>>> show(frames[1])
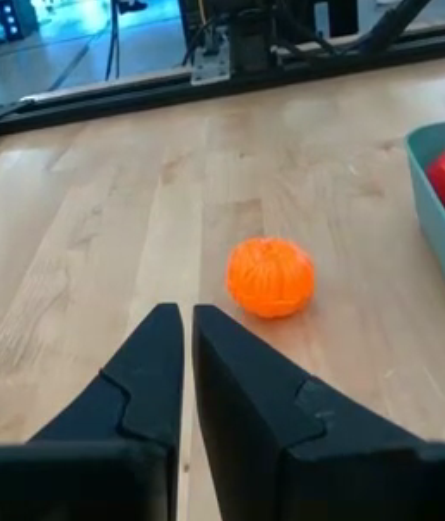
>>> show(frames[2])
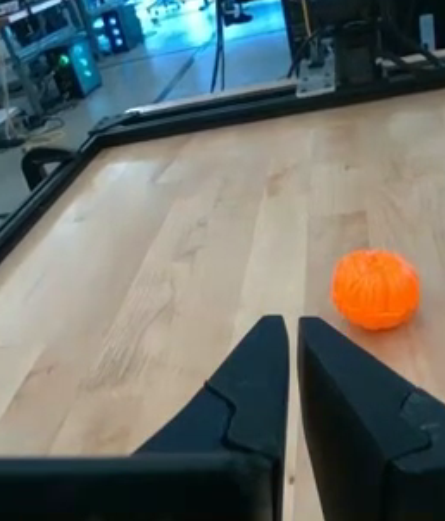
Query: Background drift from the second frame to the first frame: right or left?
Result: left
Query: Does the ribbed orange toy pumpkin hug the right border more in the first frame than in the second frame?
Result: no
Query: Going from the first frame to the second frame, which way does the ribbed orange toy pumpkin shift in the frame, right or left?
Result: right
